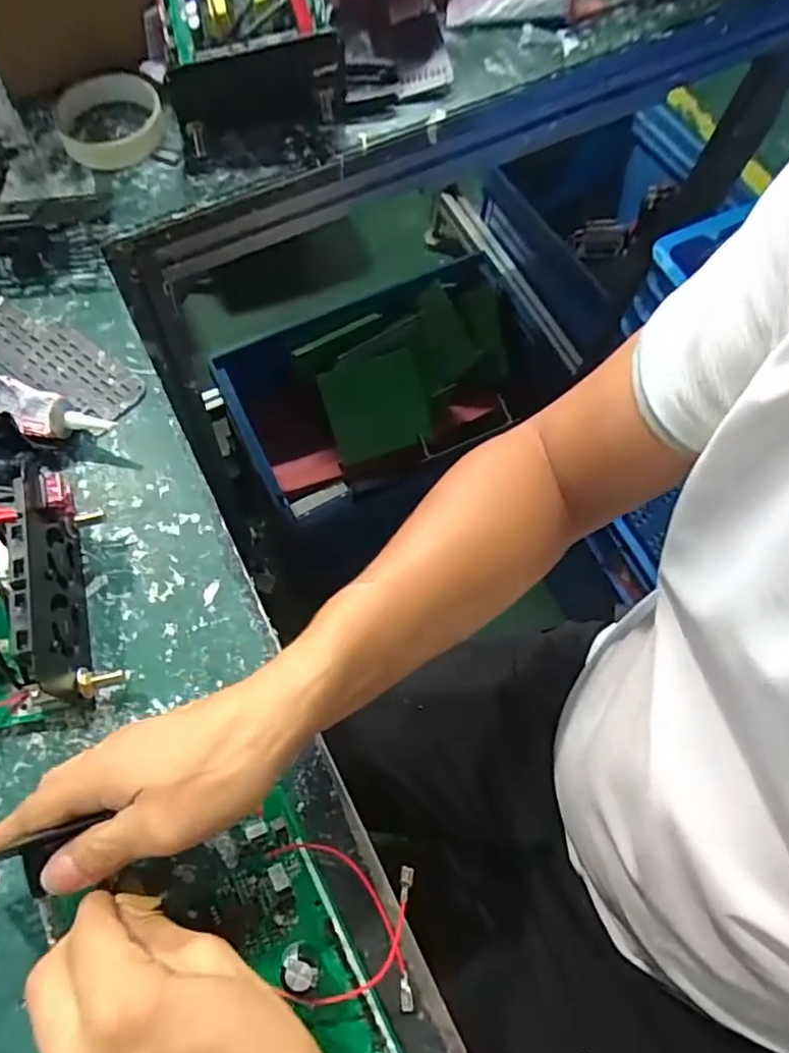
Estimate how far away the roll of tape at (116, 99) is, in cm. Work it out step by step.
Edge pixels: (54, 121), (165, 121)
Actual size ≈ 9.0 cm
Size in the image = 165 − 54 = 111 px
Focal length ≈ 600 px
Depth = focal length × actual size / size in the image = 600 × 9.0 / 111 = 48.6 cm
